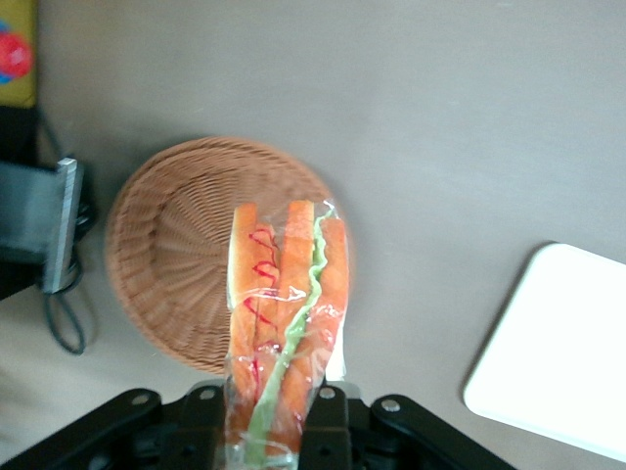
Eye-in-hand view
> Does this frame include the basket? (Y/N)
Y
> Is the surface at (276, 199) at less than 200 mm from the camera? (Y/N)
N
> Range to the surface at (55, 218)? Reply in plain English.
Approximately 407 mm.
> Give a pixel on a sandwich, and its distance along the optical axis in mm.
(285, 305), 139 mm
